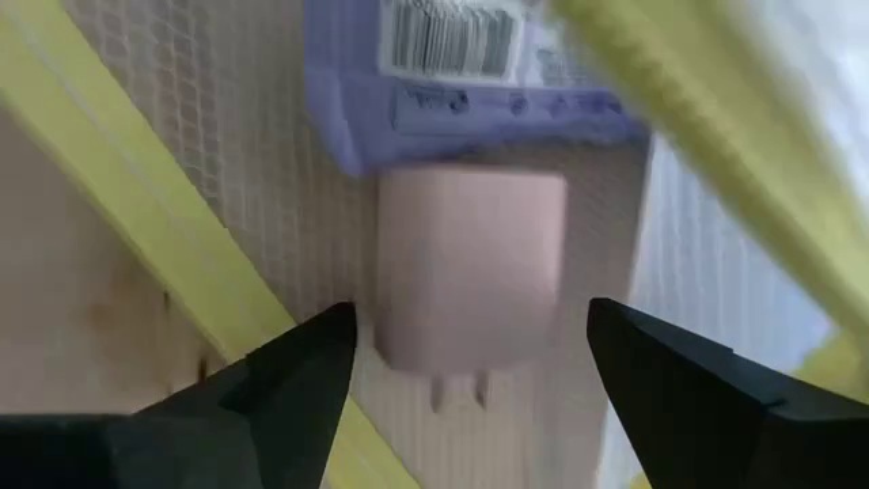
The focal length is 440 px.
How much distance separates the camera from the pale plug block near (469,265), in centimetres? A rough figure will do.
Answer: 10 cm.
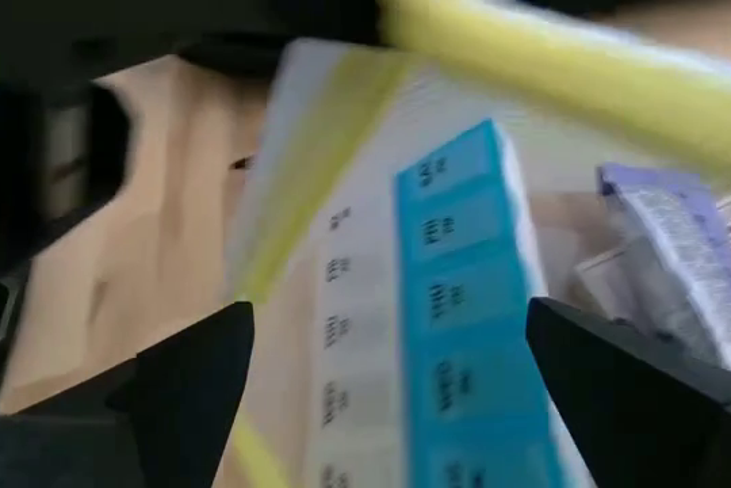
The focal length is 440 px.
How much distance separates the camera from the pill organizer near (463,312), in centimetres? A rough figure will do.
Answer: 13 cm.
